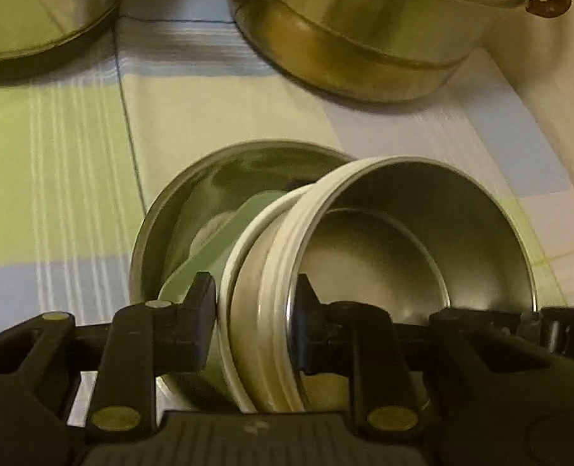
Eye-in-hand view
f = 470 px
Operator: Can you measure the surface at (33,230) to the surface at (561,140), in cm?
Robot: 56 cm
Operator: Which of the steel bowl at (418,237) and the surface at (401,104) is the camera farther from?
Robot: The surface at (401,104)
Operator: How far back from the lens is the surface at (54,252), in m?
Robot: 0.28 m
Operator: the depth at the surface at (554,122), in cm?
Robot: 50 cm
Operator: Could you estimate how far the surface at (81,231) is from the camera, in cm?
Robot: 29 cm
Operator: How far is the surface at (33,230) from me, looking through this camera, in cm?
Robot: 28 cm
